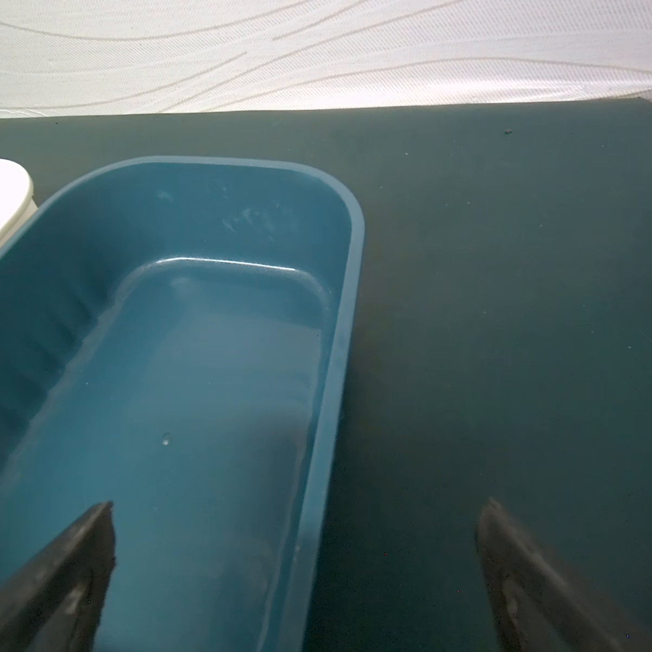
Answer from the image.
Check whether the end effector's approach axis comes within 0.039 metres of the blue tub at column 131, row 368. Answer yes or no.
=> no
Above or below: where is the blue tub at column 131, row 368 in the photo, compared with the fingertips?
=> Above.
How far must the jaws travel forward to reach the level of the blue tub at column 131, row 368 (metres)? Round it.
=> 0.10 metres forward.
